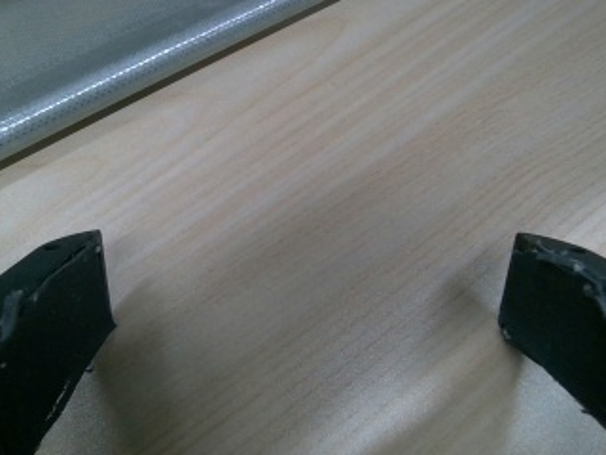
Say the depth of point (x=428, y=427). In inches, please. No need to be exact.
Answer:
4 inches
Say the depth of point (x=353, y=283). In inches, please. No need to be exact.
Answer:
4 inches
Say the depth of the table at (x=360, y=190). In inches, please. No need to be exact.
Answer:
5 inches
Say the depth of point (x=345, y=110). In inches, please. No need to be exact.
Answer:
5 inches
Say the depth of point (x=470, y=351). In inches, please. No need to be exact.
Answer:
4 inches
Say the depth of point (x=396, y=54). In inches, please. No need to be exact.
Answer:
6 inches
